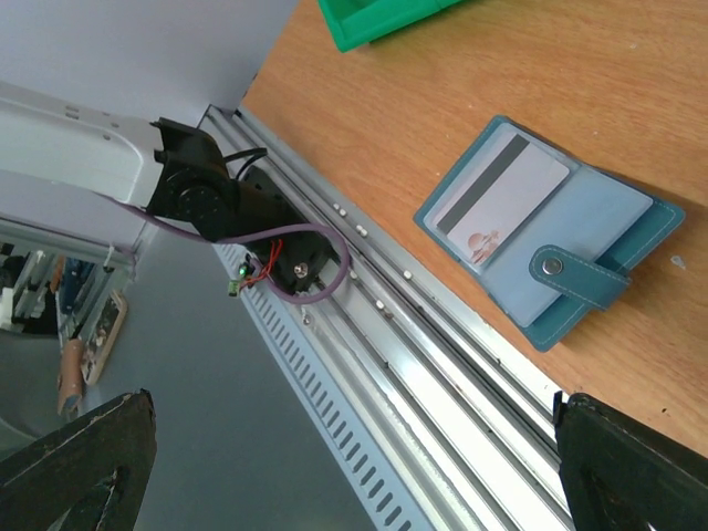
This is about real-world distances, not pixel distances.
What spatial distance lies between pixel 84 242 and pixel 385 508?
24.66 inches

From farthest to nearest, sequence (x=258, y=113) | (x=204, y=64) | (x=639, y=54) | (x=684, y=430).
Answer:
(x=204, y=64)
(x=258, y=113)
(x=639, y=54)
(x=684, y=430)

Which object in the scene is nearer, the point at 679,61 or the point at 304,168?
the point at 679,61

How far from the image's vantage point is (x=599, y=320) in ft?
0.833

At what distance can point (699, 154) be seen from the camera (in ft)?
0.791

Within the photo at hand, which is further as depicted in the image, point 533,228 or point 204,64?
point 204,64

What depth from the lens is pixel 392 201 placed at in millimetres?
385

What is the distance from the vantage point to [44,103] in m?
0.314

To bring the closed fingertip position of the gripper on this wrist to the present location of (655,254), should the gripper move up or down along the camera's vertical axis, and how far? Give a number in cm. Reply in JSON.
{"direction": "up", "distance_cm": 3.8}

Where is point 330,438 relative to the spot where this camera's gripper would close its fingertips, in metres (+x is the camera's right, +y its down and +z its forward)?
(-0.018, 0.113, 0.266)

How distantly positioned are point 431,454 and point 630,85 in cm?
27.6

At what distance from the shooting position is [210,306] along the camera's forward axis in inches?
21.15

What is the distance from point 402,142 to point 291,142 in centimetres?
17.0

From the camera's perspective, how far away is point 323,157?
468 mm

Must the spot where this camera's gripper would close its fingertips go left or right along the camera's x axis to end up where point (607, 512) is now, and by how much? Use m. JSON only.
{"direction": "right", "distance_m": 0.046}

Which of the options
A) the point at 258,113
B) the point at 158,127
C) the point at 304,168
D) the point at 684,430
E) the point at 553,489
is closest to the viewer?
the point at 684,430

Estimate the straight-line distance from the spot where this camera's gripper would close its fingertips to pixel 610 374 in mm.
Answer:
210

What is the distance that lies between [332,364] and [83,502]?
0.309 metres

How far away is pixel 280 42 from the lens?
23.39 inches

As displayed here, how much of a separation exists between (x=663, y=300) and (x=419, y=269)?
0.163 meters

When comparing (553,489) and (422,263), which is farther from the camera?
(422,263)

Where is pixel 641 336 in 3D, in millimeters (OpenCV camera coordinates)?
(161, 41, 238)

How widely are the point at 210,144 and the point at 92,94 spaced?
0.326 m

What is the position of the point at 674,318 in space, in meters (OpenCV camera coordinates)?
(0.173, 0.030, 0.231)

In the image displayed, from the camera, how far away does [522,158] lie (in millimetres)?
296

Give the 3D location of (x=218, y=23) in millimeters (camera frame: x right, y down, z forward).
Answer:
(-190, -343, 620)

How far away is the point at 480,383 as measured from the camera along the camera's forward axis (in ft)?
0.965
